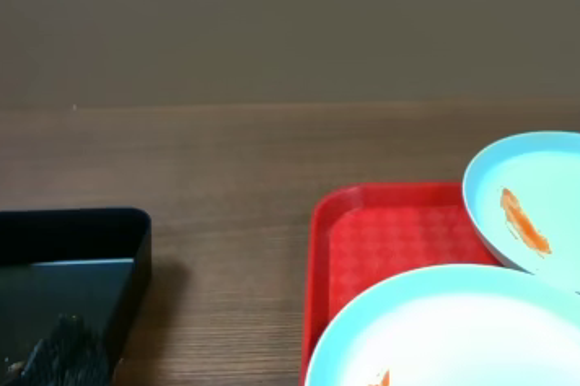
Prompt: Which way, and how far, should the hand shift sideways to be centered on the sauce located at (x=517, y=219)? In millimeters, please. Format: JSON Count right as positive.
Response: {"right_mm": 115}

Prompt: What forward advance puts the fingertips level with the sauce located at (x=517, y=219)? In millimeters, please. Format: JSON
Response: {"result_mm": 274}

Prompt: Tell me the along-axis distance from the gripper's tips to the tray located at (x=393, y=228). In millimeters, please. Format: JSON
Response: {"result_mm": 272}

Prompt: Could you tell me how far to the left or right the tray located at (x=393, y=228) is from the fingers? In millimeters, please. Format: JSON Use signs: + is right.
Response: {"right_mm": 20}

